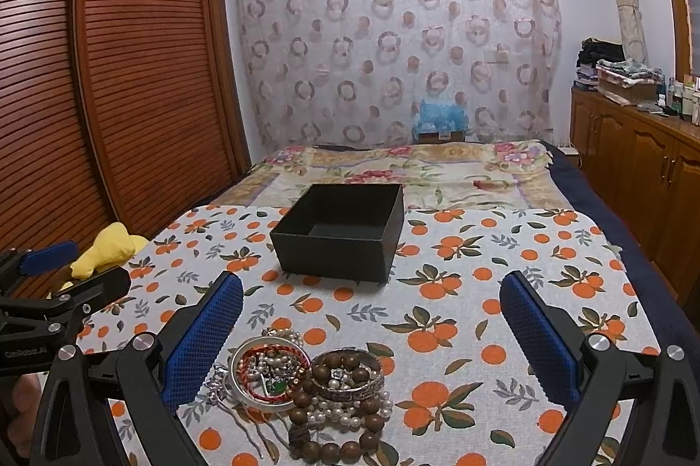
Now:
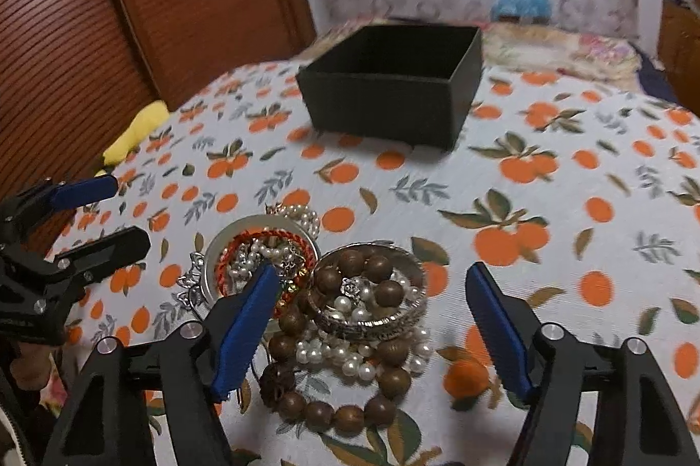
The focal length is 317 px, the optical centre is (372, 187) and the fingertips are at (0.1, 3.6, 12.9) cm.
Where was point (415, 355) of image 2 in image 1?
[383, 408]
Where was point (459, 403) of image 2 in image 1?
[416, 431]
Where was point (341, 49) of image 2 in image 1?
[296, 210]
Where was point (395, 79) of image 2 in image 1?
[341, 238]
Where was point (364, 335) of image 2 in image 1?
[350, 397]
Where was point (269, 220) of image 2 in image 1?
[267, 340]
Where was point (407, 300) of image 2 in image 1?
[371, 379]
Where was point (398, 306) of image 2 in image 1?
[367, 381]
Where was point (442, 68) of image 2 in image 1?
[374, 220]
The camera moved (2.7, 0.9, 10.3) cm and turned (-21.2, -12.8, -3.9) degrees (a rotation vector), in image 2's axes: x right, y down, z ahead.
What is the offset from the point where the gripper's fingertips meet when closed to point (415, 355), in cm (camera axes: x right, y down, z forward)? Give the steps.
Match in image 1: (383, 408)
Lens distortion: too large to triangulate
Estimated depth ≈ 12.5 cm
Right of the camera ≈ 1.9 cm
Down from the camera ≈ 7.4 cm
From the fingertips = (right, down, depth) − fingertips = (1.9, 7.4, 12.5) − (0.1, 3.6, 12.9) = (1.8, 3.8, -0.4) cm
If I closed now, would that point be between the fingertips? no
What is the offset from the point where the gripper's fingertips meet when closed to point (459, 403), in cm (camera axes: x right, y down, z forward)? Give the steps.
Match in image 1: (416, 431)
Lens distortion: too large to triangulate
Estimated depth ≈ 11.0 cm
Right of the camera ≈ 3.8 cm
Down from the camera ≈ 9.4 cm
From the fingertips = (right, down, depth) − fingertips = (3.8, 9.4, 11.0) − (0.1, 3.6, 12.9) = (3.7, 5.8, -1.9) cm
If I closed now, would that point be between the fingertips? no
